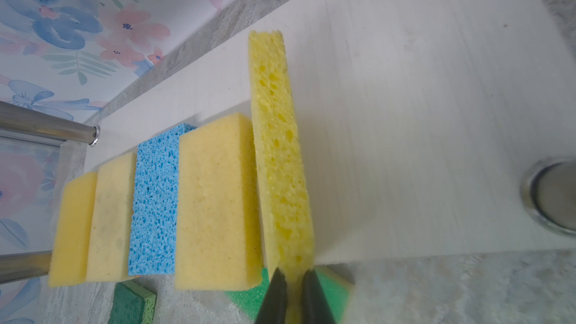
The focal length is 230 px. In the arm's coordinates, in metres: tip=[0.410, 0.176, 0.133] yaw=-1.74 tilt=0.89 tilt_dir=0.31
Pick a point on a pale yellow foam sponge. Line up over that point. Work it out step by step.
Pale yellow foam sponge: pixel (288, 230)
Spot straight below the gripper: (334, 262)
Error right in the image ≈ 0.006 m, after correcting for the viewing angle (in raw pixels, the point is left of the landing spot)
Error up in the image ≈ 0.019 m
Image right, in the arm's axes = (cos(yaw), sin(yaw)) = (cos(-1.74), sin(-1.74)) = (-0.168, -0.986)
Image up, in the arm's axes = (-sin(yaw), cos(yaw)) = (0.986, -0.168)
Move = error right × image right + error up × image up = 0.006 × (-0.168, -0.986) + 0.019 × (0.986, -0.168) = (0.018, -0.009) m
Target = tip + move = (0.410, 0.176) + (0.018, -0.009) = (0.428, 0.167) m
Length of the move = √(0.018² + (-0.009)²) = 0.02012 m
Lined up already (within 0.02 m)? 0.02012 ≥ 0.02, so no
